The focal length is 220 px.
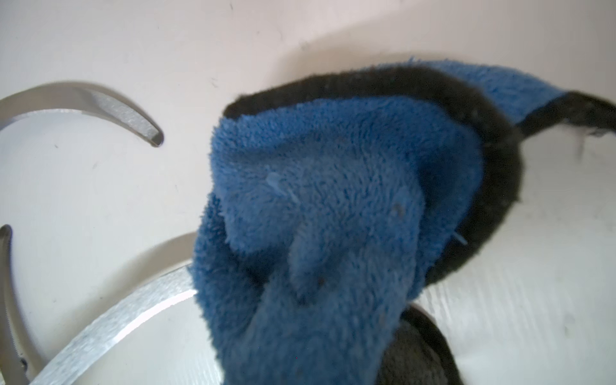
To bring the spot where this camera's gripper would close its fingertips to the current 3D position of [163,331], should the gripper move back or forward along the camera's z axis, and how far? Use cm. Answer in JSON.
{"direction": "forward", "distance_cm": 3.9}

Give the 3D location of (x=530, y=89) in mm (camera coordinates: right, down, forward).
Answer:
(92, -39, 91)

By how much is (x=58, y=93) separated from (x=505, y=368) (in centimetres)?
30.5

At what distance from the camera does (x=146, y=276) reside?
13.6cm

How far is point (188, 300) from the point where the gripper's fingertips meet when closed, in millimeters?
86

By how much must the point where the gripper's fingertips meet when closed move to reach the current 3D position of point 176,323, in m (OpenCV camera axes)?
(-0.085, 0.027, 0.038)

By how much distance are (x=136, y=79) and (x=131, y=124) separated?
0.088 ft

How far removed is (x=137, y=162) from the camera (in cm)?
13.7

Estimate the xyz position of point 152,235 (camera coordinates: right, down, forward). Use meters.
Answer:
(-0.101, 0.027, 0.135)

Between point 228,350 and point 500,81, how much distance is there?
13.3 cm

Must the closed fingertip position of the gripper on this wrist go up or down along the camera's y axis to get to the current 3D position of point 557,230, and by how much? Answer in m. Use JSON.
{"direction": "up", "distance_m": 0.032}

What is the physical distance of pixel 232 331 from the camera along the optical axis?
58mm

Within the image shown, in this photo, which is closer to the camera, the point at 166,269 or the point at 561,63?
the point at 561,63

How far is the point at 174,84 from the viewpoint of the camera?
13.3 cm

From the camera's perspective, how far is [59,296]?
14.6 centimetres

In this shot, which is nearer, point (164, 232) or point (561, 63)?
point (561, 63)

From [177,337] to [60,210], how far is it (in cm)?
11.4

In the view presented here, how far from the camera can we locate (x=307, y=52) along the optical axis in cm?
11.9

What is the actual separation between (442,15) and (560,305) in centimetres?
14.3

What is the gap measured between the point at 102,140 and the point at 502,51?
0.773 ft

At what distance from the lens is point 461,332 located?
0.109 m

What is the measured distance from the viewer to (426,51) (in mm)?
110

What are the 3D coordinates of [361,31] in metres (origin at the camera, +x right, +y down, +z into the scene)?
(0.025, -0.078, 0.114)

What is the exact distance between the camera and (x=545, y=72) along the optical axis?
10.1 cm
